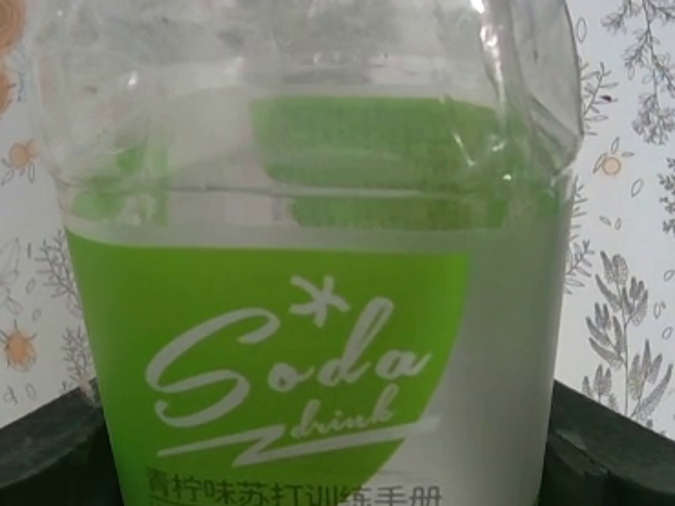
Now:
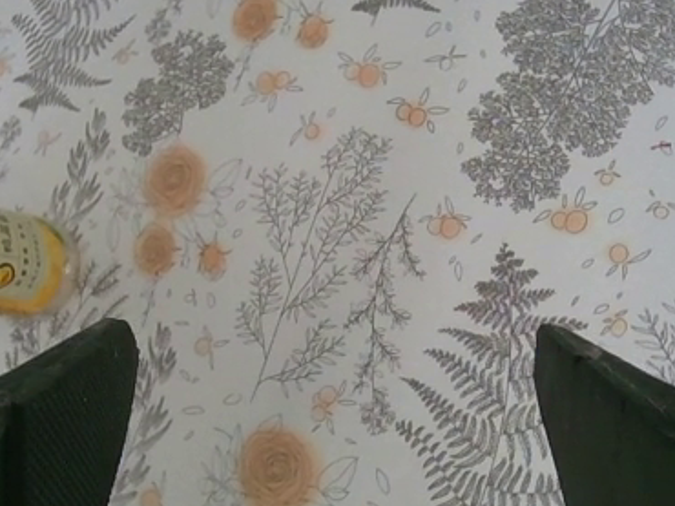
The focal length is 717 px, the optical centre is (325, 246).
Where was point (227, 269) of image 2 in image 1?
[37, 354]
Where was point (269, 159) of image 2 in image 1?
[45, 230]
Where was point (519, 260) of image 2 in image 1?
hidden
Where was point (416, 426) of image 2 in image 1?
hidden
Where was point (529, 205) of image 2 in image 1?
hidden
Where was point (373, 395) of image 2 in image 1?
hidden
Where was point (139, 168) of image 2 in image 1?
out of view
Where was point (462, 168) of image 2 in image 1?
hidden
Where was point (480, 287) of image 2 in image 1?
hidden
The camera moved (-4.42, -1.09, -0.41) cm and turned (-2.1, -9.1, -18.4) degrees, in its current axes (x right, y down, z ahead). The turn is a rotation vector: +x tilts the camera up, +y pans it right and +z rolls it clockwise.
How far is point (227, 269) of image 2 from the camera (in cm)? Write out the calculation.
Same point in image 1: (37, 354)
Lens distortion: small
With the camera's turn undone = (37, 354) rotated by (2.1, 9.1, 18.4) degrees = (147, 249)
Disparity in x = 147 − 227 = -80 px
Pixels from centre = 147 − 325 = -178 px
Depth = (focal length × move right − pixels from centre × move ahead) ÷ disparity = (717 × (-4.42) − (-178) × (-0.41)) ÷ (-80) = (-3169.14 − 72.98) ÷ (-80) = -3242.12 ÷ (-80) = 40.5 cm
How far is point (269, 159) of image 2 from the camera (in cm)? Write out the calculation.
Same point in image 1: (45, 230)
Lens distortion: small
With the camera's turn undone = (45, 230) rotated by (2.1, 9.1, 18.4) degrees = (189, 139)
Disparity in x = 189 − 269 = -80 px
Pixels from centre = 189 − 325 = -136 px
Depth = (focal length × move right − pixels from centre × move ahead) ÷ disparity = (717 × (-4.42) − (-136) × (-0.41)) ÷ (-80) = (-3169.14 − 55.76) ÷ (-80) = -3224.9 ÷ (-80) = 40.3 cm
